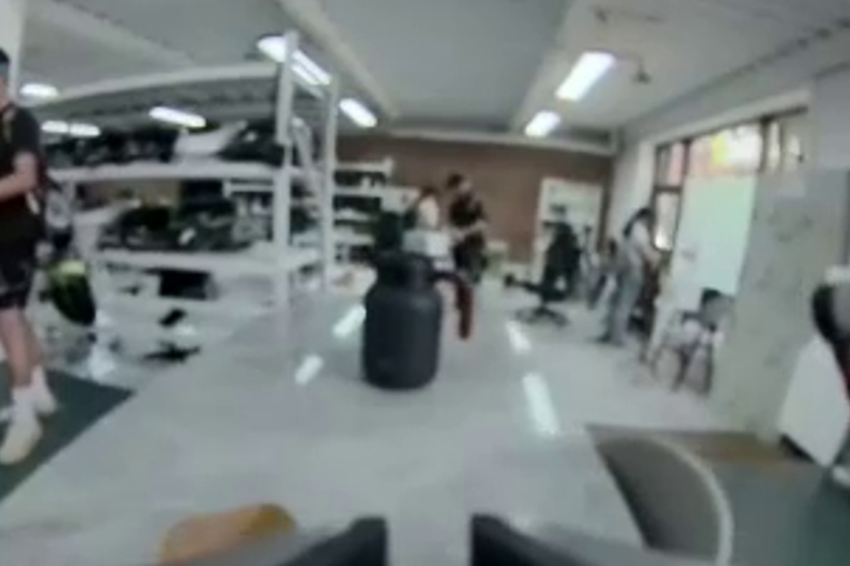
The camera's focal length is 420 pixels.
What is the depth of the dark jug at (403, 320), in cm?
65.2
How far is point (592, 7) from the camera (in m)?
2.51
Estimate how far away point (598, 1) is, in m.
2.44
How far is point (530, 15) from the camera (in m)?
2.83
